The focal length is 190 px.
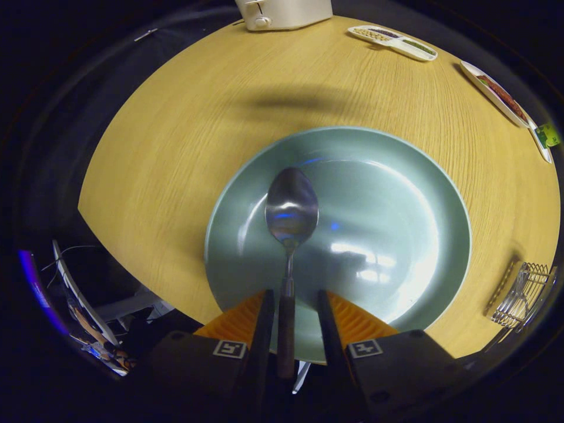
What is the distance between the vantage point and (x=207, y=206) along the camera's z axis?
0.545 feet

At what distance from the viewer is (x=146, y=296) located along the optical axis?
77.1cm

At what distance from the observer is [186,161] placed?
174mm

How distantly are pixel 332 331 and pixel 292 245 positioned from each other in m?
0.074

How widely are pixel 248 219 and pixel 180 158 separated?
111 millimetres

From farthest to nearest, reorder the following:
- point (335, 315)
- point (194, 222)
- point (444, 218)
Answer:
point (194, 222) > point (444, 218) > point (335, 315)

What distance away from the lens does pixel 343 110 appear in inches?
6.16

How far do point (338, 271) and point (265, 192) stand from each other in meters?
0.091

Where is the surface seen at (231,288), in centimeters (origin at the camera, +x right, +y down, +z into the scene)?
(-4.2, 7.0, 14.1)

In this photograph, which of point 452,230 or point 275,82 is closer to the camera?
point 452,230

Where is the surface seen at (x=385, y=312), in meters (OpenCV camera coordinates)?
(0.088, 0.100, 0.126)

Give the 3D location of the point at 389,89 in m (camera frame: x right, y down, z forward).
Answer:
(0.119, -0.166, 0.152)

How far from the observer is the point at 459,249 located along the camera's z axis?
4.11 inches

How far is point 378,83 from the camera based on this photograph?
155 mm

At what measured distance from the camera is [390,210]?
0.445ft

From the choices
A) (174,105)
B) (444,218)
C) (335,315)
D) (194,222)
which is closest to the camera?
(335,315)

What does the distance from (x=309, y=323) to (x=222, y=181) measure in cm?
16.0

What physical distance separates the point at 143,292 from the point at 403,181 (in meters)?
1.236

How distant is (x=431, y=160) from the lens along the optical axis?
0.110 meters

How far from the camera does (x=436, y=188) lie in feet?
0.386

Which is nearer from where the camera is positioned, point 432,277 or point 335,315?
point 335,315

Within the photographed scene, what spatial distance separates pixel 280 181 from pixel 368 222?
76 mm

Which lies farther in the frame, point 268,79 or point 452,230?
point 268,79
